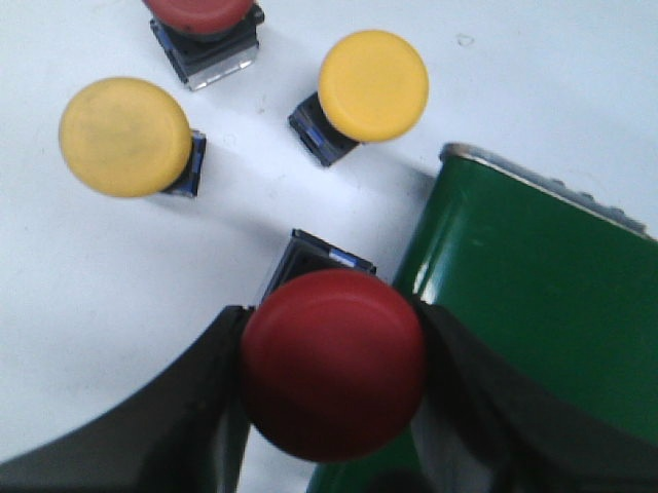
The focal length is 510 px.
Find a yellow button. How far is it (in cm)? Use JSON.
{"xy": [124, 130], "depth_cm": 15.7}
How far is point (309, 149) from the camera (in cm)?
23.5
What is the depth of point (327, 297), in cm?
10.2
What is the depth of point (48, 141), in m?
0.222
